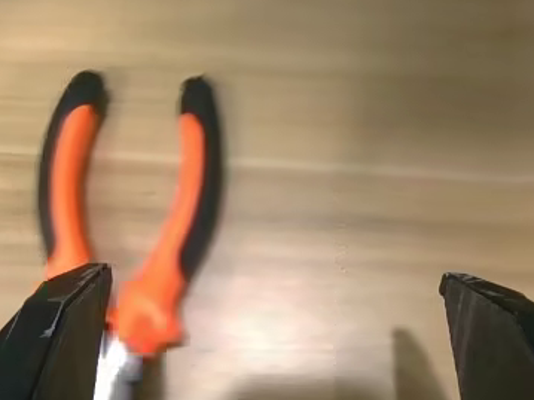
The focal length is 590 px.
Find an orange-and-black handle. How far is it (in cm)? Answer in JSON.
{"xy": [143, 320], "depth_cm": 17.7}
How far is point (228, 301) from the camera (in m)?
0.190
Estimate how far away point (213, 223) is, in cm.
19.2
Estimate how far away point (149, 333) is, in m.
0.178
